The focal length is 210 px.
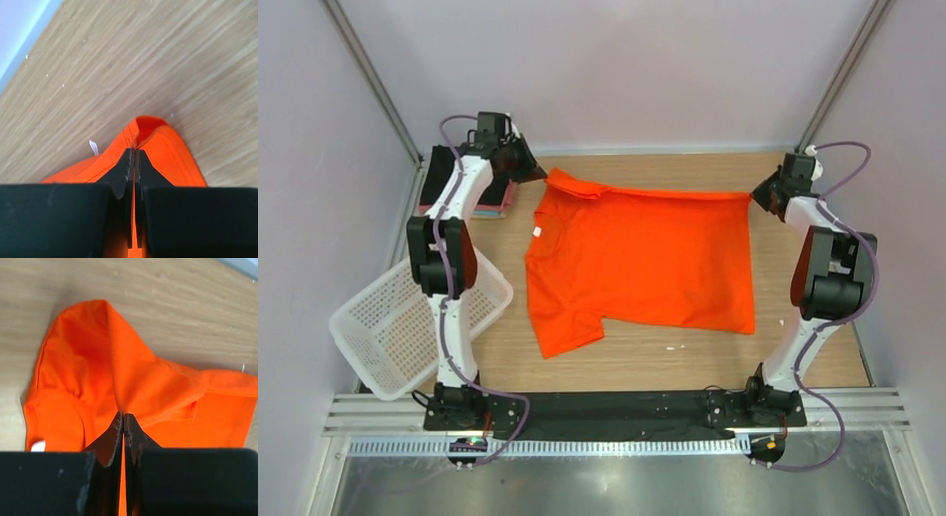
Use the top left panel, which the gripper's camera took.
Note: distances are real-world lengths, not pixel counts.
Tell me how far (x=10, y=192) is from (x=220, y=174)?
19.8 cm

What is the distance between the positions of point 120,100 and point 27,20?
0.209 meters

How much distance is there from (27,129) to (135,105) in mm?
211

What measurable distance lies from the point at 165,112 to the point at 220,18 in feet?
0.330

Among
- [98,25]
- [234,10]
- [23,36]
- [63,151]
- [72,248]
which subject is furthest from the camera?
[23,36]

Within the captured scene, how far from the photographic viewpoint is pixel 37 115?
33.6 cm

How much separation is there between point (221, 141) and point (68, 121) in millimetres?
205

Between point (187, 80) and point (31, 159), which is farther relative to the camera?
point (31, 159)

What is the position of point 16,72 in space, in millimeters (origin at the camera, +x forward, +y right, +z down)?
(353, -185, -94)

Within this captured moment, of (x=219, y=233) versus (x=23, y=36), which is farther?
(x=23, y=36)

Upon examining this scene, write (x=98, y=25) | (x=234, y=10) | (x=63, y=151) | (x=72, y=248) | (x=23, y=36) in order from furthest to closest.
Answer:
(x=23, y=36)
(x=63, y=151)
(x=98, y=25)
(x=234, y=10)
(x=72, y=248)

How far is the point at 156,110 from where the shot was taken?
227mm

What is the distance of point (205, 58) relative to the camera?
19.4 cm

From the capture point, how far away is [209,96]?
0.643 feet

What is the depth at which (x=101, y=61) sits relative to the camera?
0.850 ft

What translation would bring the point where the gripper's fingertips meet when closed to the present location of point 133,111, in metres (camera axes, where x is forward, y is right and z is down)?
(0.092, 0.002, -0.038)

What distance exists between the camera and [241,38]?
17.7cm

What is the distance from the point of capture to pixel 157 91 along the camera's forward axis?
22.4 cm

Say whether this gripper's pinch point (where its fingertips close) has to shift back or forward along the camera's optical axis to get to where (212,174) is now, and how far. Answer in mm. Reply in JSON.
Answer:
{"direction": "forward", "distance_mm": 52}

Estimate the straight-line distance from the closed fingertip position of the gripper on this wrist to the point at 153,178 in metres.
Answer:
0.060

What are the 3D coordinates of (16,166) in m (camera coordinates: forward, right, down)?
(0.383, -0.201, 0.067)

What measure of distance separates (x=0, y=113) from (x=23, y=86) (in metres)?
0.089

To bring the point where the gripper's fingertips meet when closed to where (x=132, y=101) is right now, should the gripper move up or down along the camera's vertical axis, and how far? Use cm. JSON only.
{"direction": "up", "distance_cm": 4.9}

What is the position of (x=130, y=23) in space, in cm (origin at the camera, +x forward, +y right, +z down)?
(23.3, 0.2, -11.7)

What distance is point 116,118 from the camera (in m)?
0.256

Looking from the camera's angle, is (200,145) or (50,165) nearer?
(200,145)

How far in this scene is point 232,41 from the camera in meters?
0.181
